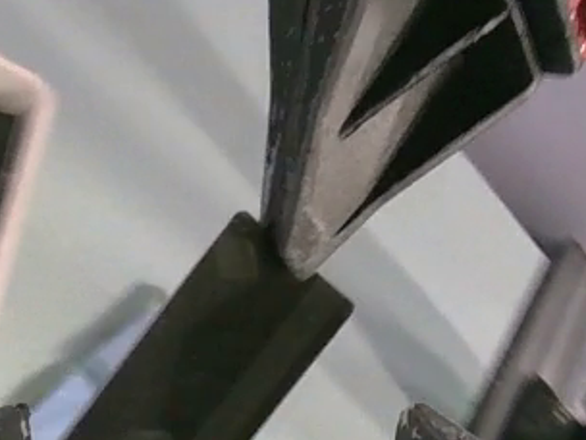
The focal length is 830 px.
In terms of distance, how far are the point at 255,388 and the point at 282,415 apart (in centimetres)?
31.6

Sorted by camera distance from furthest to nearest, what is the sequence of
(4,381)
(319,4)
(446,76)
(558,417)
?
1. (558,417)
2. (4,381)
3. (446,76)
4. (319,4)

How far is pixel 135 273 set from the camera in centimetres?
50.2

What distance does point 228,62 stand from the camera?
0.66 m

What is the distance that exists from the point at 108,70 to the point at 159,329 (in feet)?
1.31

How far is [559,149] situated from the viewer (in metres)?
0.84

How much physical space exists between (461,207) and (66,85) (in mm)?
389

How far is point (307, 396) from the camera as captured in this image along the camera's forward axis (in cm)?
54.7

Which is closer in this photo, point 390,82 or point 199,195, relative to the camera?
point 390,82

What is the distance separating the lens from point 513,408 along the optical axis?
671 mm

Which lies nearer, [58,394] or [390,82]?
[390,82]

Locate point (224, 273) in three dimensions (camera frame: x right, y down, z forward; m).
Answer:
(-0.018, 0.014, 0.208)

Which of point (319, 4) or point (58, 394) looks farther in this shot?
point (58, 394)

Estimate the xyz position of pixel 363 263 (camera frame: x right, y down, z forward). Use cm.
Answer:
(5.2, 3.5, 64.6)

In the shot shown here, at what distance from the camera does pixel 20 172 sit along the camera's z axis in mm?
414

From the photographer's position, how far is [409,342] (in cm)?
64.0

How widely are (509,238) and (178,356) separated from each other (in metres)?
0.64

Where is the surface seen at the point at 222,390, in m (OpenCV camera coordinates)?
(-0.019, 0.045, 0.215)

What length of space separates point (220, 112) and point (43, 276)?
0.703 ft

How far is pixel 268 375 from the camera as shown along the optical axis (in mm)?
220

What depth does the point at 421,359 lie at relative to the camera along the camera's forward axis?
0.64m

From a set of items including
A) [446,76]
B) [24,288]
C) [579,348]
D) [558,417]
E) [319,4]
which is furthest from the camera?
[579,348]

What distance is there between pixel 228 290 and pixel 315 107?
0.163 feet
